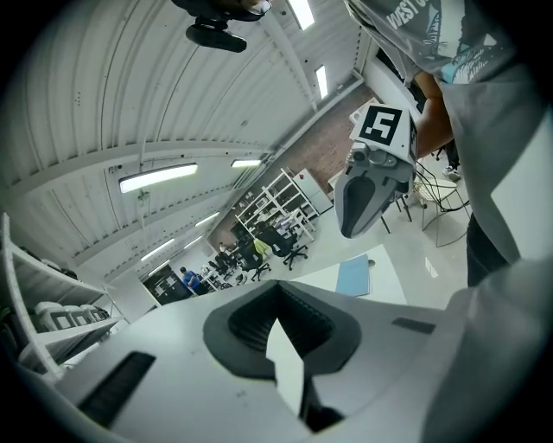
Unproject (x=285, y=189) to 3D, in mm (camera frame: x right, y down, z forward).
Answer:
(331, -1003, 4462)

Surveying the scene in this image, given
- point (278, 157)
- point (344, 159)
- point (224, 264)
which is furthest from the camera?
point (224, 264)

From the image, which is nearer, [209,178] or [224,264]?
[209,178]

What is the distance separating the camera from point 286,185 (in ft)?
14.593

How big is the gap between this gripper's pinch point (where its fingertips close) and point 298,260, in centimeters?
270.0

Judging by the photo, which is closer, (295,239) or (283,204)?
(295,239)

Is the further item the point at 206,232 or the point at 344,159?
the point at 206,232

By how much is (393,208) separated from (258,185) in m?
4.415

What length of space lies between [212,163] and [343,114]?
4024mm

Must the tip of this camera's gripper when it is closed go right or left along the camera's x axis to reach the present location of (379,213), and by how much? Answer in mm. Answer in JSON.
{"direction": "right", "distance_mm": 139}

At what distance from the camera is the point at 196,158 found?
2.064 meters

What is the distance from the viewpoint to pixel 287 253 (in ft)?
8.118

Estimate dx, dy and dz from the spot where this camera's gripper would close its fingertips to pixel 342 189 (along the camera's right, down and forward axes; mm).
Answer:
(101, -100, 87)

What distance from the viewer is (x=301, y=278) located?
0.745m

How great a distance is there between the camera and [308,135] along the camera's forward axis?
3734 mm

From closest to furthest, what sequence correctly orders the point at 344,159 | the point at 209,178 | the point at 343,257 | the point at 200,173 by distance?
1. the point at 343,257
2. the point at 200,173
3. the point at 209,178
4. the point at 344,159

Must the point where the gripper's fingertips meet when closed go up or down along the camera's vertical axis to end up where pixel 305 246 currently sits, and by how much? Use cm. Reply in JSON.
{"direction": "down", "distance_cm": 56.7}

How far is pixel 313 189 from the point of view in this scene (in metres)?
3.960

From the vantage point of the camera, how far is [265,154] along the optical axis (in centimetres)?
410.7

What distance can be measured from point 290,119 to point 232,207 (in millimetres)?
3939

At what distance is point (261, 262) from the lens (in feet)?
10.246

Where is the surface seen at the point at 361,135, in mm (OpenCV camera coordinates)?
(124, -120, 150)

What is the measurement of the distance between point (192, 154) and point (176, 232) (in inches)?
140.60

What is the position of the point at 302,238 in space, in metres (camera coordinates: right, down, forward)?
(0.729, 0.536, 3.479)

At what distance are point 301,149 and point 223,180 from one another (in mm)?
2718

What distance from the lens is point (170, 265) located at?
445.6 cm

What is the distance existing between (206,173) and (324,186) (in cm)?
360.8
